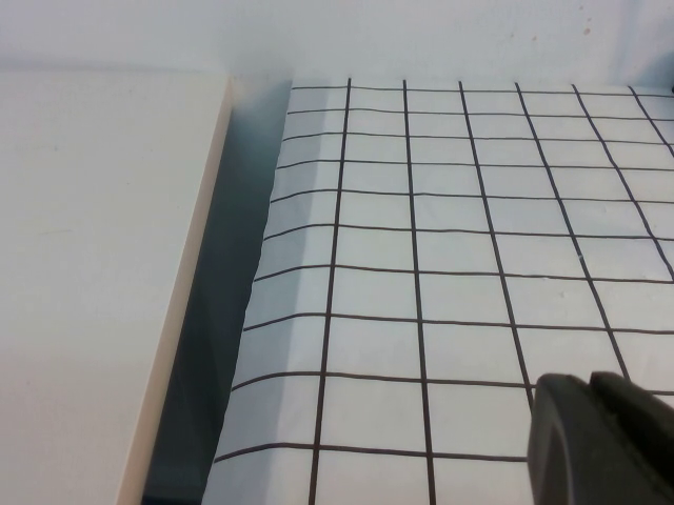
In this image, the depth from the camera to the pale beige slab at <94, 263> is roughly 15.7 in.
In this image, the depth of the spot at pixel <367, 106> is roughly 22.9 in.
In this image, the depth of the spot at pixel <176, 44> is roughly 23.1 in.
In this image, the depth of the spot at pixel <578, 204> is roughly 19.0 in.
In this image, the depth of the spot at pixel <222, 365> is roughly 32.9 in.
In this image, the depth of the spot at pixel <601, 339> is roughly 15.1 in.
